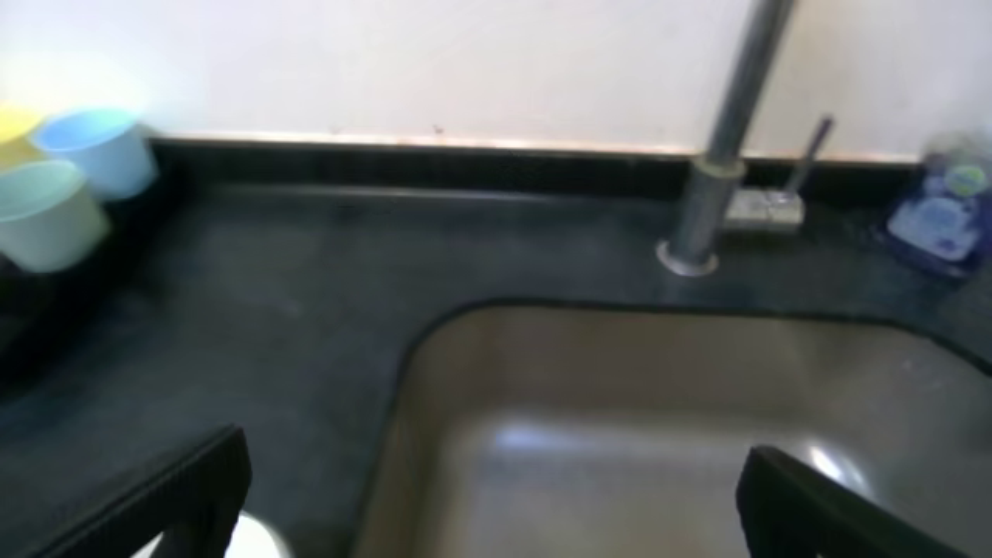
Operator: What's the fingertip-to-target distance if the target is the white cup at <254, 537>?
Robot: 24.7 cm.
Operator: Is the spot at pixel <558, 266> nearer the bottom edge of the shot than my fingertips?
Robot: No.
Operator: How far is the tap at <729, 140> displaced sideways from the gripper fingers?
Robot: Right: 15.7 cm.
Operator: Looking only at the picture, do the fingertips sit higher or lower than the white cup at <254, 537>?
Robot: Higher.
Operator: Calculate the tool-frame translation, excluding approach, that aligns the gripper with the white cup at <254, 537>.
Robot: Left: 13.4 cm, down: 17.8 cm.
